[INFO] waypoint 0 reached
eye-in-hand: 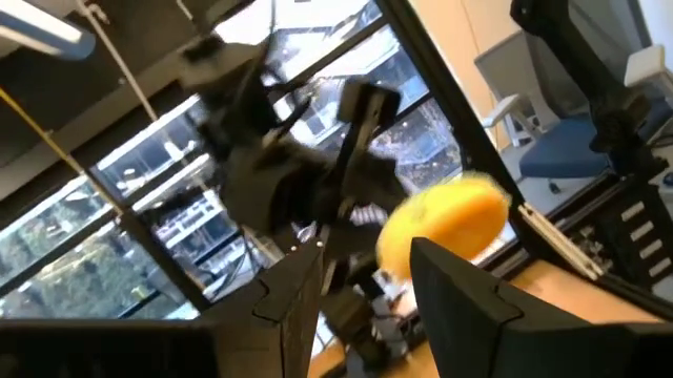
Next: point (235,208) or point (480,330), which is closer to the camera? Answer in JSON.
{"value": "point (480,330)"}
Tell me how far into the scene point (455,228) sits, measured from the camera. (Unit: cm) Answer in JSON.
{"value_cm": 18.6}
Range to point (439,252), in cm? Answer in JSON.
{"value_cm": 9.0}
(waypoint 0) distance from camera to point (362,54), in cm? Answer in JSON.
{"value_cm": 346.8}
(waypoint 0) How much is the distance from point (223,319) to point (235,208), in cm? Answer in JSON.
{"value_cm": 18.8}
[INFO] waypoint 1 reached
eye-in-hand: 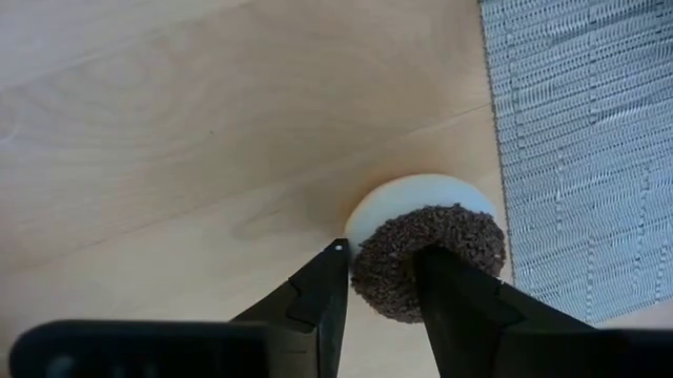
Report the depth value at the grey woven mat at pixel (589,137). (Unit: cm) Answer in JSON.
{"value_cm": 11.4}
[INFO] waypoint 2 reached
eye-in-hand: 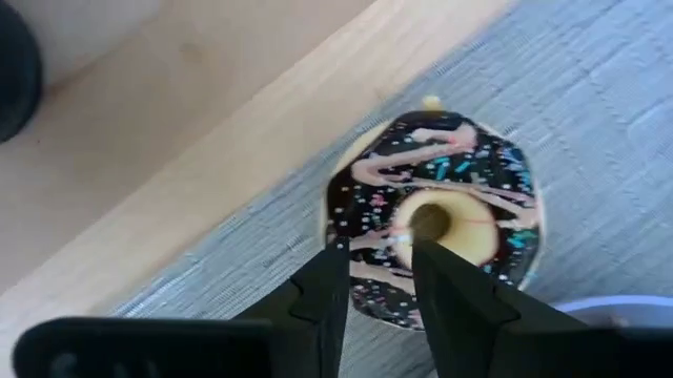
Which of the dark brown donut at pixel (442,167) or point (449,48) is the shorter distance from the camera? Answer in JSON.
{"value": "dark brown donut at pixel (442,167)"}
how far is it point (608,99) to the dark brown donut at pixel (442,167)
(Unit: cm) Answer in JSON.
{"value_cm": 9.3}
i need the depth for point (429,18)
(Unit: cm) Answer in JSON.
{"value_cm": 13.9}
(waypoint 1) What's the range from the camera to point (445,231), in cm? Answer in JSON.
{"value_cm": 9.6}
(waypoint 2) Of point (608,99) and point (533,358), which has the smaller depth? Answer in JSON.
{"value": "point (533,358)"}
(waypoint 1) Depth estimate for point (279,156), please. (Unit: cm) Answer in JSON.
{"value_cm": 10.3}
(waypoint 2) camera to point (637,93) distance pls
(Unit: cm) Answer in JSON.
{"value_cm": 14.6}
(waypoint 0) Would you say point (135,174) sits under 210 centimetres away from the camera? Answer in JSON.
{"value": false}
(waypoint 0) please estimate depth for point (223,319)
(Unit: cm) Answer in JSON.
{"value_cm": 5.8}
